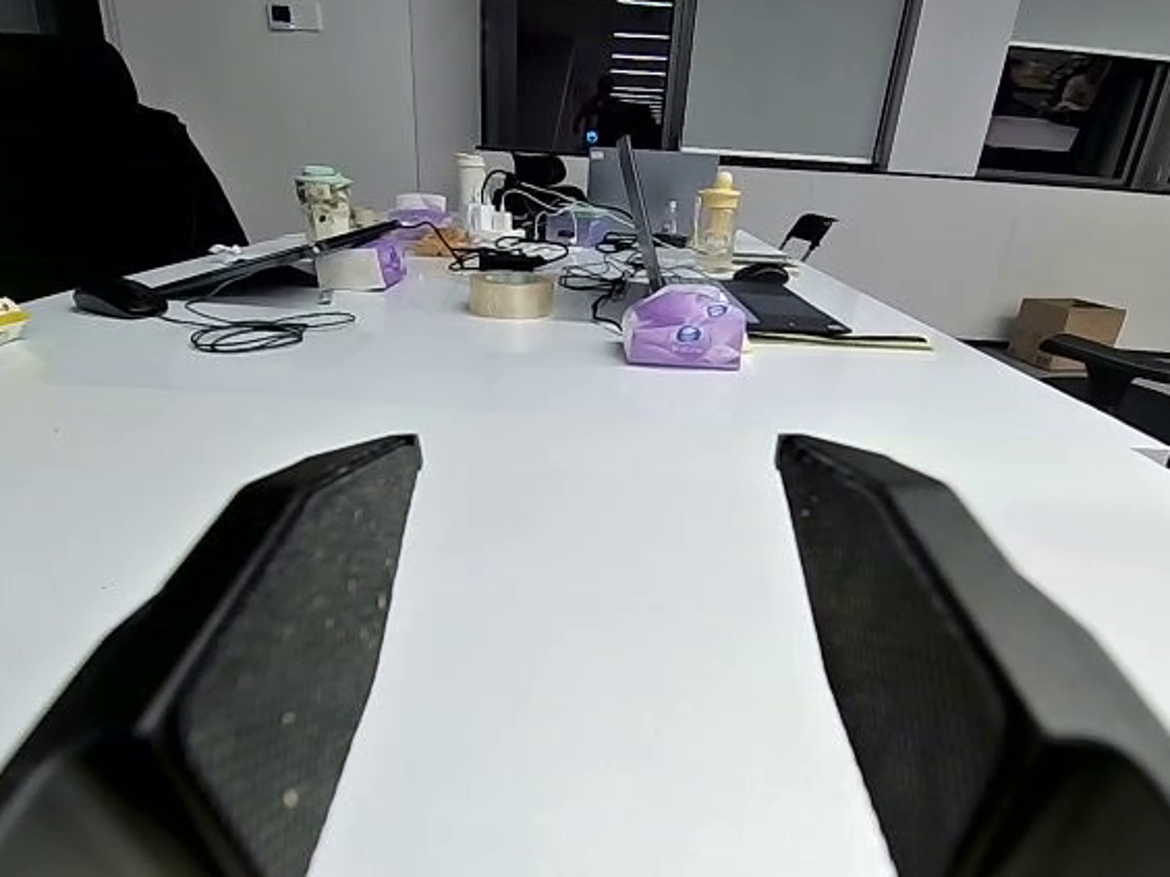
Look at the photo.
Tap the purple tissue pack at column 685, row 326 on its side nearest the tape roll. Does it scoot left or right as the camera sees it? right
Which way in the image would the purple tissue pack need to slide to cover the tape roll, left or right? left
